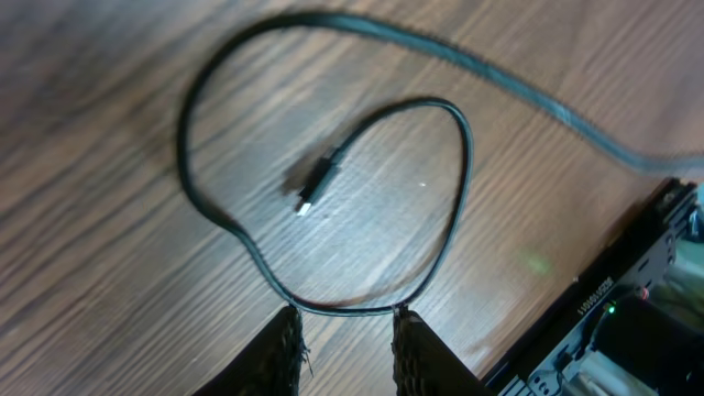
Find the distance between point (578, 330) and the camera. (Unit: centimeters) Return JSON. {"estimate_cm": 32.1}
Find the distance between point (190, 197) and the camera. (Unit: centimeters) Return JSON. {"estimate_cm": 15.4}
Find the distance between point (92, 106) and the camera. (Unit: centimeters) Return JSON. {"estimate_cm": 12.7}
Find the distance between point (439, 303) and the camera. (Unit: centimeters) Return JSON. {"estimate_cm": 26.3}
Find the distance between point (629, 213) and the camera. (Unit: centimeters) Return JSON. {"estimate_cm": 34.5}
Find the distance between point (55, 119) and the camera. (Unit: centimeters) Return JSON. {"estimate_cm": 12.4}
